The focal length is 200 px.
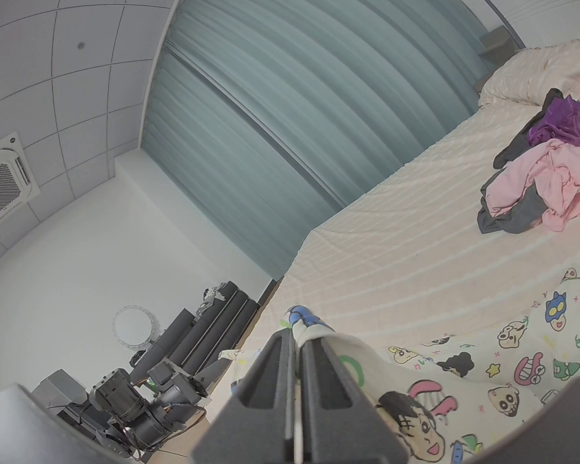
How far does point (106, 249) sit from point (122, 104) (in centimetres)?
180.9

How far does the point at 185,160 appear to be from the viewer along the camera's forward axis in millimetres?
2285

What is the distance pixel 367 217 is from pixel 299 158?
928 mm

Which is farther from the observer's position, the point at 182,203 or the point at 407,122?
the point at 182,203

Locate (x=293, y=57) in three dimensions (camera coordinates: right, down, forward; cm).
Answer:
(2.3, -127.9, 119.7)

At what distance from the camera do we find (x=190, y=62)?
1.476 m

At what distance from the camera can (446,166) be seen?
684 mm

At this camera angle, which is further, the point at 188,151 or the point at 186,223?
the point at 186,223

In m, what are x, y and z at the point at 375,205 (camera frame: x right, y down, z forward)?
(0.459, -0.142, 1.034)

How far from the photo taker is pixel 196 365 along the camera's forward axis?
1803 millimetres

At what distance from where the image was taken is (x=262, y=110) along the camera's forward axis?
1543mm

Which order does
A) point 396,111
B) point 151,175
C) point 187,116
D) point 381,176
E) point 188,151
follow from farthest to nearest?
point 151,175 → point 188,151 → point 187,116 → point 381,176 → point 396,111

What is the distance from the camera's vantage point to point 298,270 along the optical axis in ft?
4.012

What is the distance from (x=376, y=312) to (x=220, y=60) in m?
2.111

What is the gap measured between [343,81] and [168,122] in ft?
6.768

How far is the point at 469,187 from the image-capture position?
1.633 feet

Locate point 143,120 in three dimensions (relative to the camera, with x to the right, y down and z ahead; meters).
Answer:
(-2.014, -1.512, 2.171)

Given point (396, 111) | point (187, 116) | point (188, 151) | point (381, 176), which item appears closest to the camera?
point (396, 111)

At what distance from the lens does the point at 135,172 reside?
7.724 feet

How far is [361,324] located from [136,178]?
3104mm

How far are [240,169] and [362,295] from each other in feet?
5.891

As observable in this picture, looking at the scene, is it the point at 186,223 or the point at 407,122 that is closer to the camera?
the point at 407,122

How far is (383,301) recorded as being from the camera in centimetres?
50.7
